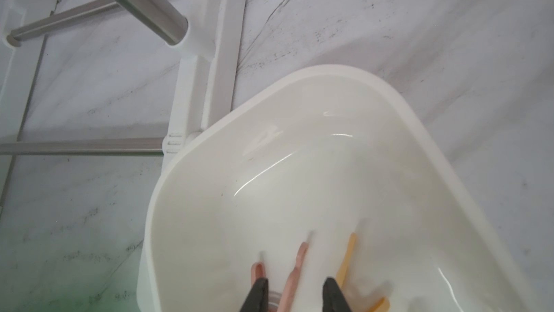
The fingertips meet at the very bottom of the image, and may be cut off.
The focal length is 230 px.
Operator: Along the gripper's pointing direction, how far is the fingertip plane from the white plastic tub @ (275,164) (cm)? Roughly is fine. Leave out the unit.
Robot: 10
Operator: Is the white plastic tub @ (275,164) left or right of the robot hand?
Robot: left
